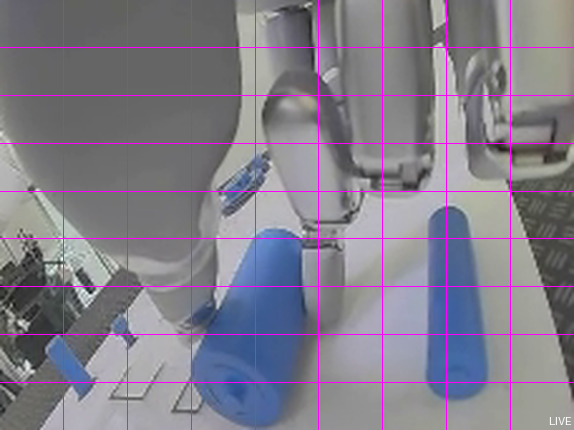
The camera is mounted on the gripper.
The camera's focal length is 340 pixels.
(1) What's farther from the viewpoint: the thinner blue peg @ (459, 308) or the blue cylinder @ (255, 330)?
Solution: The blue cylinder.
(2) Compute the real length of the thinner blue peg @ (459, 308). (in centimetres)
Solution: 4.7 centimetres.
